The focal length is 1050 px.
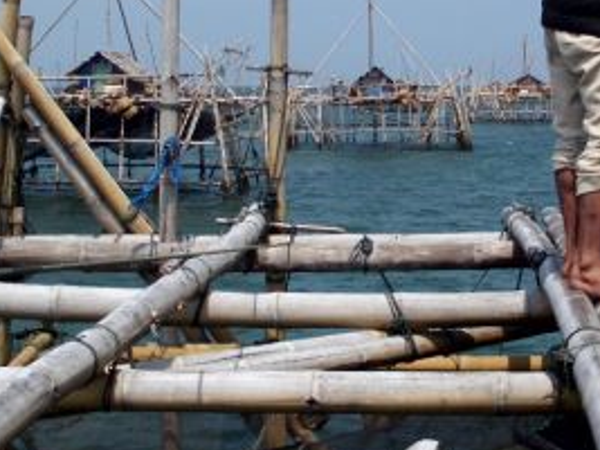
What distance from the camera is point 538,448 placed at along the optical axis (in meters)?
4.59

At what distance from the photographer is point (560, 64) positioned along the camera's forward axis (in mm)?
4397

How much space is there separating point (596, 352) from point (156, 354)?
9.71ft

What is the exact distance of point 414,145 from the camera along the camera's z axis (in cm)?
5254

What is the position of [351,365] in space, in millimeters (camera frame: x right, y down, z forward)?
(253, 669, 5120)

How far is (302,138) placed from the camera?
56.7 m

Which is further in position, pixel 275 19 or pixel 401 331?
pixel 275 19

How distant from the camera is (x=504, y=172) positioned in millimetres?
41162

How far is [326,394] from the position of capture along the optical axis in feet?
13.4

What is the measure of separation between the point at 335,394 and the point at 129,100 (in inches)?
1081

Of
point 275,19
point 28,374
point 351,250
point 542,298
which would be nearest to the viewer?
point 28,374

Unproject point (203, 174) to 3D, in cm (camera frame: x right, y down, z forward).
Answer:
(-321, -172, 3541)

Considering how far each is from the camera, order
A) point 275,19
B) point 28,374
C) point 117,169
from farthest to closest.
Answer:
point 117,169, point 275,19, point 28,374

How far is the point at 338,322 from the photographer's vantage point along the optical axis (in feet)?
17.6

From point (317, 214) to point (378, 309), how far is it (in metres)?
22.5

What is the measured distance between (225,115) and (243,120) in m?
8.26

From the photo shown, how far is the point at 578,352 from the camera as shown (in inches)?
143

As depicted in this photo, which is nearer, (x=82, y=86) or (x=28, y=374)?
(x=28, y=374)

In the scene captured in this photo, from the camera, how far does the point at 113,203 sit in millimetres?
7023

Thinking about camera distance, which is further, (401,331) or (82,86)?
(82,86)

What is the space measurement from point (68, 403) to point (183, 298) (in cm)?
104

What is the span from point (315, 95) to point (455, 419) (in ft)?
154

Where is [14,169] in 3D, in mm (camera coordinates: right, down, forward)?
(-1980, -394, 7461)
